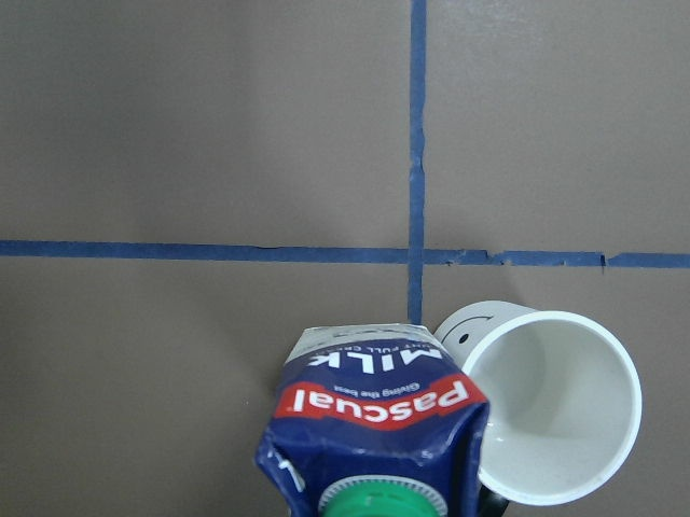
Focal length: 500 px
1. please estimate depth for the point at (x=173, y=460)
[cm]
31.5 centimetres.
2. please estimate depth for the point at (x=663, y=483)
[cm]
33.8 centimetres.
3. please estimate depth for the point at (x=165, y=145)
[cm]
31.0 centimetres.
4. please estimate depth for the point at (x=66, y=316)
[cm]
30.8 centimetres.
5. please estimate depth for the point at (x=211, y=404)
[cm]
31.6 centimetres.
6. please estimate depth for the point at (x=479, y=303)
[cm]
32.3 centimetres.
